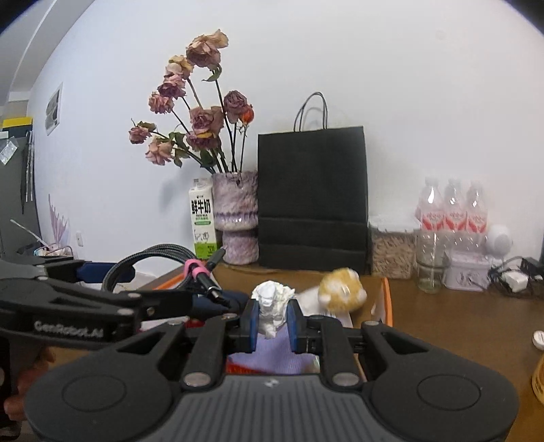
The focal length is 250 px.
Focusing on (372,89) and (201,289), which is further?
(372,89)

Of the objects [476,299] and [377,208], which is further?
[377,208]

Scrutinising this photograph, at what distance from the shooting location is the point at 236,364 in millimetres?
209

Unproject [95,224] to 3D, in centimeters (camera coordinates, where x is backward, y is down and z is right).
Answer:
(-115.0, -11.8, -98.5)

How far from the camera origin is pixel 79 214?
1219 millimetres

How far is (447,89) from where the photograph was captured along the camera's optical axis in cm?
42.7

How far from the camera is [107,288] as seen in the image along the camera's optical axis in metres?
0.176

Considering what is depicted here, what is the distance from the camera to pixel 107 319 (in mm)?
89

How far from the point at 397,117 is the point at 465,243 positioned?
0.344 m

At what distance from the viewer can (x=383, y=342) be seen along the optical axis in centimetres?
7.3

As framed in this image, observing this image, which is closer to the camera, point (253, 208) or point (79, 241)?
point (253, 208)

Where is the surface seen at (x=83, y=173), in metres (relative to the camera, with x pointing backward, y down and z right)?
(-1.105, -0.410, -1.086)

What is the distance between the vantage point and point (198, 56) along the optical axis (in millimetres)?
358

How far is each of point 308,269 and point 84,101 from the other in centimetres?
152.7

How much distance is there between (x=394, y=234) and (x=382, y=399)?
50.5 cm

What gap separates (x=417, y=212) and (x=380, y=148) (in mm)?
181

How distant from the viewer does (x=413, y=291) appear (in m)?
0.453

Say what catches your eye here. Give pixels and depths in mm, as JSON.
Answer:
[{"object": "brown table", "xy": [459, 326], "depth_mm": 313}, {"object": "yellow plush toy", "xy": [342, 289], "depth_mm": 297}, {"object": "crumpled white paper ball", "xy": [272, 303], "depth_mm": 144}, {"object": "jar", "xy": [391, 248], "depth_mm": 501}, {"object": "box", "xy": [386, 299], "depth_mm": 298}]
